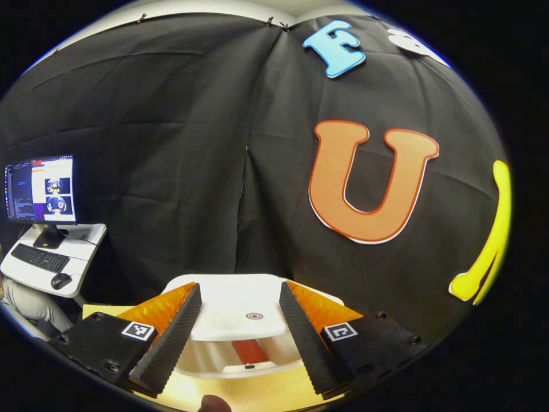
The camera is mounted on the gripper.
Which is nearest the camera out of pixel [217, 139] and pixel [183, 241]? Reply in plain English. I'd say pixel [217, 139].
Can you see whether pixel [241, 79] or pixel [366, 133] is farther from the camera? Reply in plain English. Farther: pixel [241, 79]
Does pixel [163, 122] lie beyond 25 cm of the camera? Reply YES or NO. YES
How far away does pixel [245, 91] sit from the point where this was shot? Reply in plain English. The depth is 54.5 cm.
Looking at this photo, what's the depth of pixel [152, 140]? Reply in plain English. About 54.7 cm.
